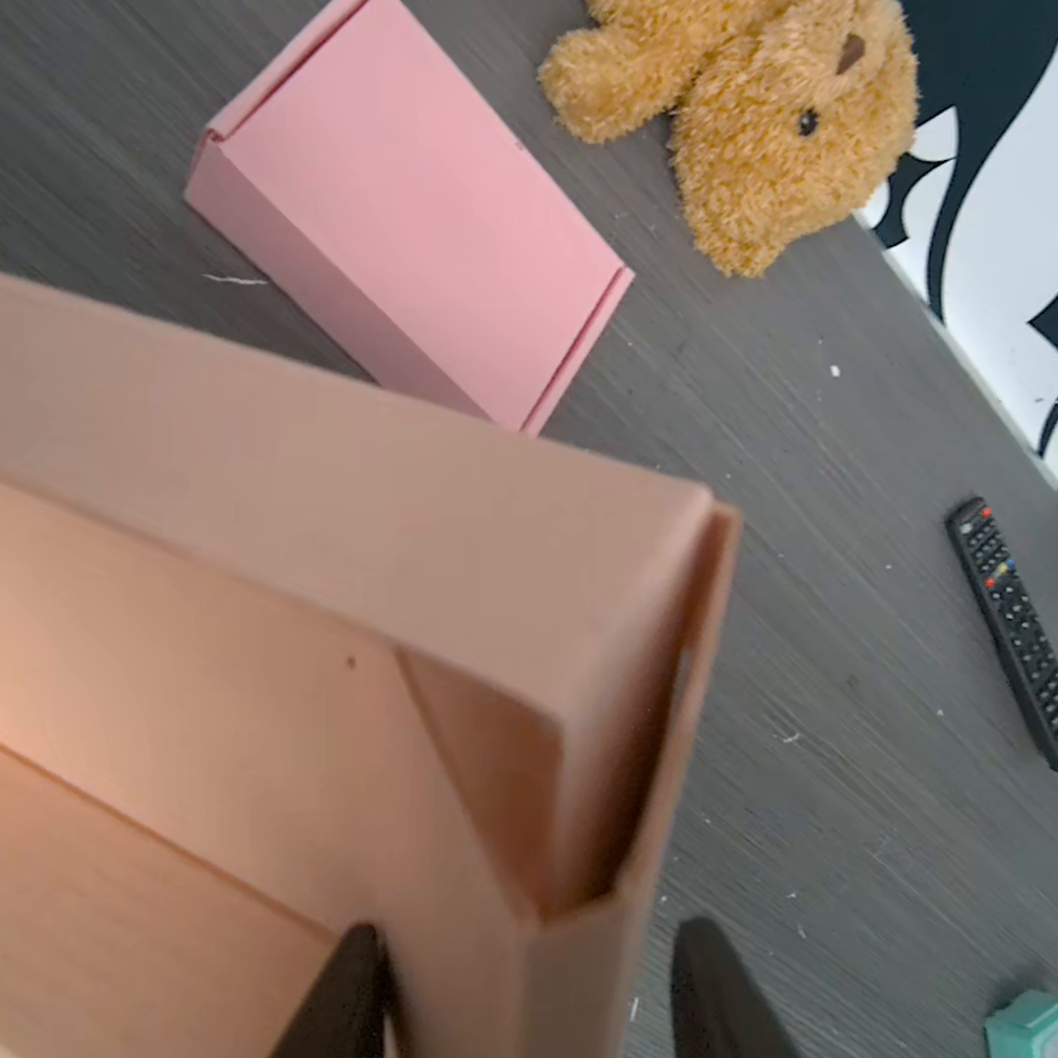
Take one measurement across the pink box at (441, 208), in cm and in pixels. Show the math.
Actual size: about 11.0 cm
Opposite edges: (322, 328), (514, 136)
Size in the image = sqrt((514 - 322)^2 + (328 - 136)^2) = 272 px
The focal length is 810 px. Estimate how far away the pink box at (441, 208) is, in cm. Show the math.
Depth = focal length * actual size / size in the image = 810 * 11.0 / 272 = 32.8 cm
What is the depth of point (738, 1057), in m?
0.07
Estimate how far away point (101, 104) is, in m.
0.29
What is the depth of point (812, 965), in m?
0.42
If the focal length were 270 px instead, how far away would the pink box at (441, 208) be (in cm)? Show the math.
Depth = focal length * actual size / size in the image = 270 * 11.0 / 272 = 10.9 cm
